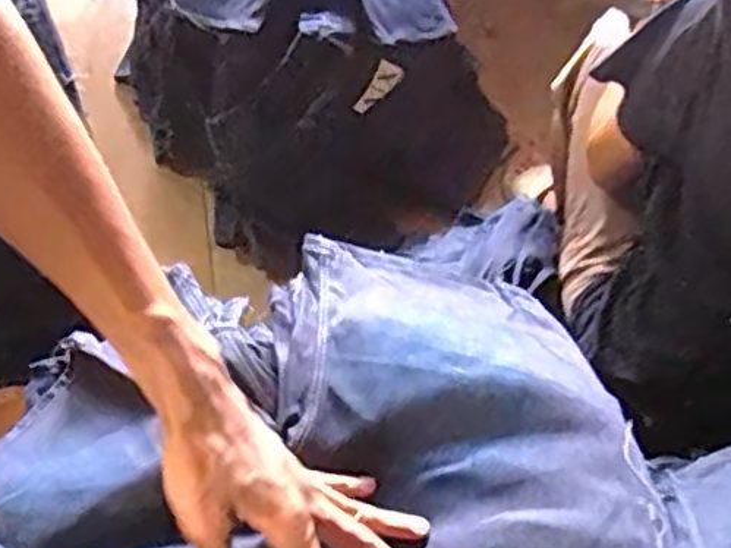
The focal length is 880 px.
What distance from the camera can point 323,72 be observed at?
4.989ft

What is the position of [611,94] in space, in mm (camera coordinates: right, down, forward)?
(301, -222, 1208)

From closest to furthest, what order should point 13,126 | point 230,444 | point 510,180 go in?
point 13,126, point 230,444, point 510,180

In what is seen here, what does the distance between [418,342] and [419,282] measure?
79 mm

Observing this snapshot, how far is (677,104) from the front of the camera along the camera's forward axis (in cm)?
111.7

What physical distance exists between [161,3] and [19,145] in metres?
1.295

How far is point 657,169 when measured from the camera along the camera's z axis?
1200 millimetres

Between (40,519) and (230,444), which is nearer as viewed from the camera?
(230,444)

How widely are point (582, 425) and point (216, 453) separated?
0.817ft

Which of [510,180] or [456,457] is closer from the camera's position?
[456,457]

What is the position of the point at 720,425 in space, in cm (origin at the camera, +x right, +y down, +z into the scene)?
(47.3, 21.2, 127.8)

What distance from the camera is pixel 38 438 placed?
0.623m

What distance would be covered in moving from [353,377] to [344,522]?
0.108m

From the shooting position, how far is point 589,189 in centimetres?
134.1

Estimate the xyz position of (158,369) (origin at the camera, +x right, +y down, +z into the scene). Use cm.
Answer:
(-10.9, 5.0, 44.6)

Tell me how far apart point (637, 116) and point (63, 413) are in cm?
83.6

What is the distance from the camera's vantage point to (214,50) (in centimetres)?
153.5

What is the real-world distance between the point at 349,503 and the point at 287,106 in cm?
108.2

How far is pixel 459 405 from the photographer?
23.11 inches

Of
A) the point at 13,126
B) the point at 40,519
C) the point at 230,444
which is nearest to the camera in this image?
the point at 13,126

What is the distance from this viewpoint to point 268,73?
1500mm

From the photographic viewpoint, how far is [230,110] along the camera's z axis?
154.2 cm
